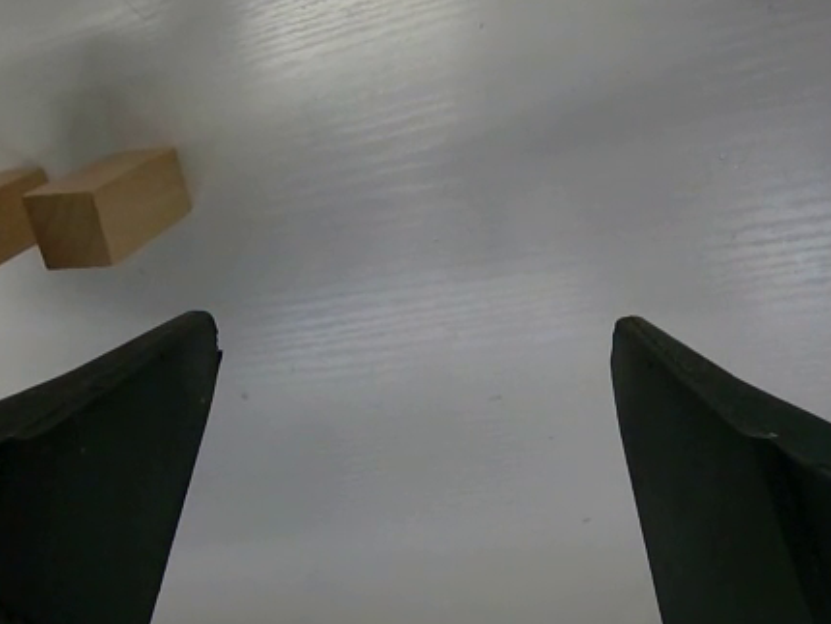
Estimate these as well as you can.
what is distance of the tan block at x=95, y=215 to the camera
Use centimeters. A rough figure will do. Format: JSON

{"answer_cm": 22}

